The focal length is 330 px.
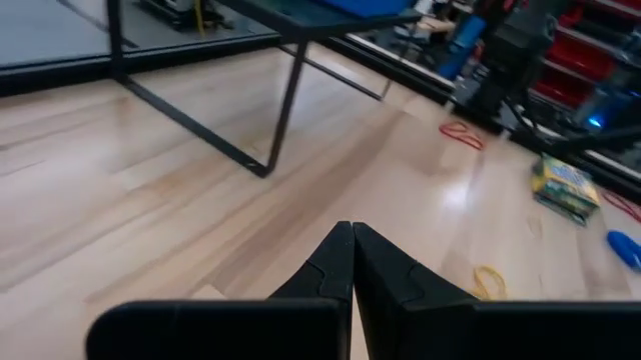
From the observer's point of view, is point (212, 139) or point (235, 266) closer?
point (235, 266)

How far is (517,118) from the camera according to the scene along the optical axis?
1.899ft

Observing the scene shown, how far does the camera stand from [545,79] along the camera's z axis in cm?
355.2

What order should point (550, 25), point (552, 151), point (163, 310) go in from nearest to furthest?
1. point (163, 310)
2. point (550, 25)
3. point (552, 151)

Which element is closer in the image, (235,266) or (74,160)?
(235,266)

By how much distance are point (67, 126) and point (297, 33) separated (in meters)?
0.214

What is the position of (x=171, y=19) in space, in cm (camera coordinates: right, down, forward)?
(-123.9, -134.0, 263.0)

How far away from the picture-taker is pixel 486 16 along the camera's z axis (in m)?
3.349

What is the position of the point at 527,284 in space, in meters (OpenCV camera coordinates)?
(0.187, 0.093, 0.294)

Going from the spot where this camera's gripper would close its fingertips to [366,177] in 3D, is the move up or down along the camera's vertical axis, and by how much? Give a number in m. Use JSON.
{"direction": "up", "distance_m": 0.025}

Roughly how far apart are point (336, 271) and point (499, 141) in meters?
0.569

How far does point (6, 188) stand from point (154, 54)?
0.226 meters

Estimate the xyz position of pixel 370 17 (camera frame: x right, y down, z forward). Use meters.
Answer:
(0.043, -0.153, 0.298)

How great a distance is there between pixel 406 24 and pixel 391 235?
262 millimetres

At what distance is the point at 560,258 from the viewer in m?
0.342

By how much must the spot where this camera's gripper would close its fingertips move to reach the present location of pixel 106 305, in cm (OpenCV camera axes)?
(-12.9, 4.8, 6.7)

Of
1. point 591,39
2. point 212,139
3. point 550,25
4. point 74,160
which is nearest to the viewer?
point 74,160

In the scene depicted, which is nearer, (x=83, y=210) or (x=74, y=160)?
(x=83, y=210)

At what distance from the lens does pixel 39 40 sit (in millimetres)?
1900

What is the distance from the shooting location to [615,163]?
0.579m

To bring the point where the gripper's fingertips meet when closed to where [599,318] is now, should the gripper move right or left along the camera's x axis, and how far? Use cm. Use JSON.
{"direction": "right", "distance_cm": 2.0}

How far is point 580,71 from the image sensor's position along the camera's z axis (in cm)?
331.5

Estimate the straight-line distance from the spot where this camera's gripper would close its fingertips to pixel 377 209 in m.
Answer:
0.207

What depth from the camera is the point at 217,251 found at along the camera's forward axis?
0.734 feet

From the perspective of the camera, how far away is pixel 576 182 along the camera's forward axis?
1.460 ft

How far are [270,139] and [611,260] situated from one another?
0.411 metres

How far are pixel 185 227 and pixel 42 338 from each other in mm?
95
